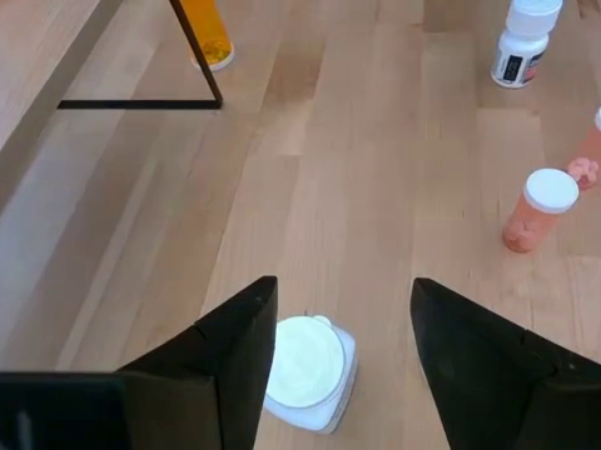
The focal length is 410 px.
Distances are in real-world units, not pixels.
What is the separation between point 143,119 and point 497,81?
0.34m

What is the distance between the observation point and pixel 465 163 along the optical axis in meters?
0.33

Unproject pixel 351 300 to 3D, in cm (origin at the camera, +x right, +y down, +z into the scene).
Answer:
(3.5, 5.2, 27.7)

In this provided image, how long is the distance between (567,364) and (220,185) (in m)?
0.32

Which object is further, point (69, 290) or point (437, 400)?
point (69, 290)

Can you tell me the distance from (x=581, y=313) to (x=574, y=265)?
0.111ft

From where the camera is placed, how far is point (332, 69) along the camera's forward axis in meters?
0.41

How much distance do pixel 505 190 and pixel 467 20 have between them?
22.5cm

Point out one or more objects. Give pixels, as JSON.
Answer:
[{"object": "white-capped clear bottle", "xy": [308, 374]}]

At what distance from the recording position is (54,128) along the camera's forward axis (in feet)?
1.41

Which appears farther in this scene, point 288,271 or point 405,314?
point 288,271

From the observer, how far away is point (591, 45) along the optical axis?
378 millimetres

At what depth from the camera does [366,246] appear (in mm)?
298

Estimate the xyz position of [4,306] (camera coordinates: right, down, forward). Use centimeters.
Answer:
(-23.2, 6.4, 31.8)

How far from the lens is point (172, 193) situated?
35.5 cm

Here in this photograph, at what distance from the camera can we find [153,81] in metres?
0.45

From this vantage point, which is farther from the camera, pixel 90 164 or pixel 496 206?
pixel 90 164

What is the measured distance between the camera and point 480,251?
0.28 metres
